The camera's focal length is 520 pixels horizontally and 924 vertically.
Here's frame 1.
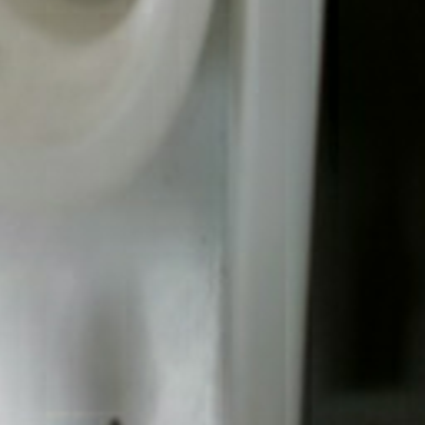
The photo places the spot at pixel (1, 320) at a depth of 10.1 centimetres.
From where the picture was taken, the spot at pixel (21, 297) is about 10.0 centimetres away.
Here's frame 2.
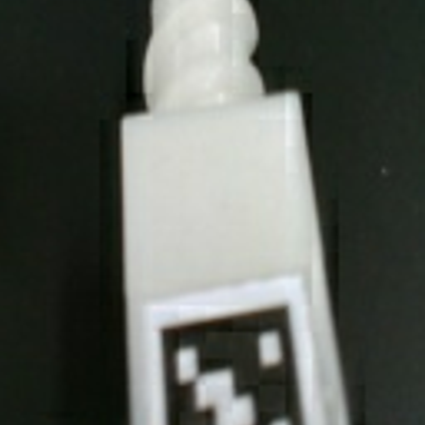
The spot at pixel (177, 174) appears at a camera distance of 7.6 centimetres.
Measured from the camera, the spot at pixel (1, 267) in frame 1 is 9.9 centimetres away.
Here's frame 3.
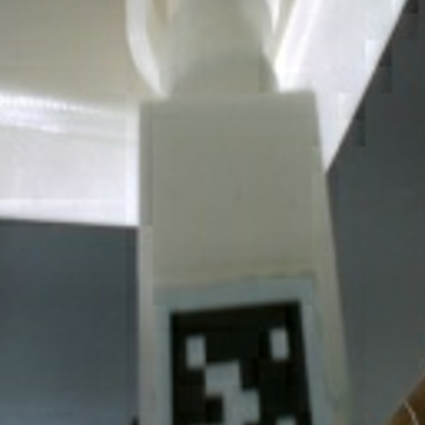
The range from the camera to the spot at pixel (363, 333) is 27.2 centimetres.
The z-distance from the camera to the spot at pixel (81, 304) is 21.6 centimetres.
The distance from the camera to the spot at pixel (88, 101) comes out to 11.8 centimetres.
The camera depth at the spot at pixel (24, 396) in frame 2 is 10.3 centimetres.
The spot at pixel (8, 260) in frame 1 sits 9.8 centimetres from the camera.
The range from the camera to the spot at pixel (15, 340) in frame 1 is 10.2 centimetres.
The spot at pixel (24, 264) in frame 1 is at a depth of 9.9 centimetres.
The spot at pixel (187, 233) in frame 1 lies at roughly 9.8 centimetres from the camera.
